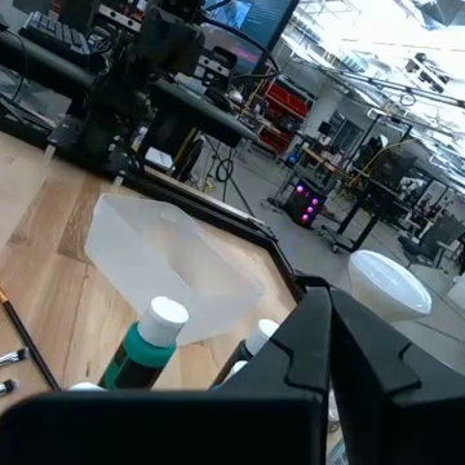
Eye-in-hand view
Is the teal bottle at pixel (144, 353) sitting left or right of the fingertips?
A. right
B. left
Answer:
B.
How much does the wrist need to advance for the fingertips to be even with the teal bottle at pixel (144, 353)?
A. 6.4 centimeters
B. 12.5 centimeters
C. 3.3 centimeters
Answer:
B.
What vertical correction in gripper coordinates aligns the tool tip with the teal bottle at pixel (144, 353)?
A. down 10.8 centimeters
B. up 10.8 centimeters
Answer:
A.
